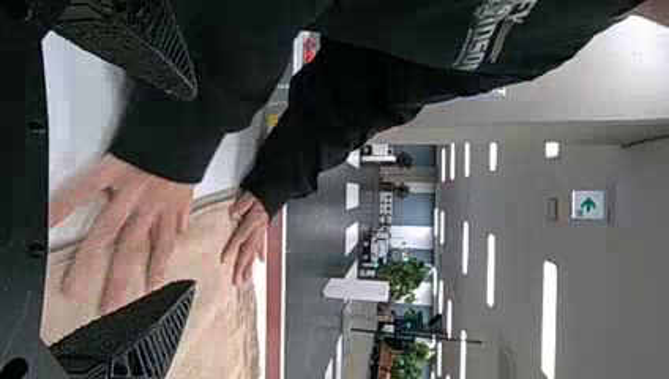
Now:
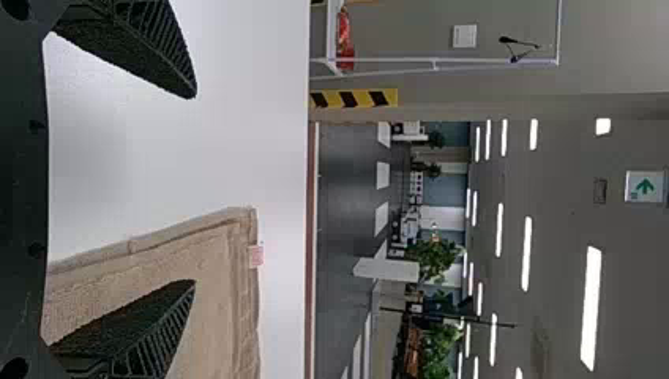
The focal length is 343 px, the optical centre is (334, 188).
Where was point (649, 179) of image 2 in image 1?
[591, 197]
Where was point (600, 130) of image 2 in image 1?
[549, 153]
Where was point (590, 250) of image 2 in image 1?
[547, 265]
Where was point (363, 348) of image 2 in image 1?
[335, 371]
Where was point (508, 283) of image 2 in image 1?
[475, 299]
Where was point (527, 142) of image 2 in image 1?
[488, 164]
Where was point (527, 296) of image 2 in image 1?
[493, 311]
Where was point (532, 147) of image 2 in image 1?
[492, 168]
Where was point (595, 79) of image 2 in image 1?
[540, 109]
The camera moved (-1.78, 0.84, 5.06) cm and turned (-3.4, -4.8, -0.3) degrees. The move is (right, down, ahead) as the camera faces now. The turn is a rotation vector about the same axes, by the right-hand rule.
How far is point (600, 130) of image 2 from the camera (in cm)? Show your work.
Same point in image 1: (549, 153)
Lens distortion: small
Corrected for the turn = (549, 153) rotated by (3.4, 4.8, 0.3) degrees = (594, 131)
Disparity in x = 594 - 600 = -6 px, too small to triangulate
Estimated depth ~ 343.2 cm
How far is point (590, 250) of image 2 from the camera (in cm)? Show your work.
Same point in image 1: (547, 265)
Lens distortion: small
Corrected for the turn = (547, 265) rotated by (3.4, 4.8, 0.3) degrees = (586, 249)
Disparity in x = 586 - 590 = -4 px, too small to triangulate
Estimated depth ~ 350.5 cm
